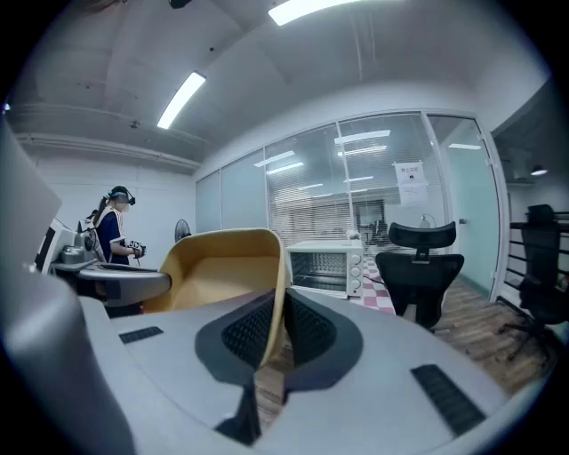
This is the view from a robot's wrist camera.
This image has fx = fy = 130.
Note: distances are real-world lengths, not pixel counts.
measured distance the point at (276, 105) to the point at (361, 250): 7.8 ft
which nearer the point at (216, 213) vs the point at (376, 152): the point at (376, 152)
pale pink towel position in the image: not found
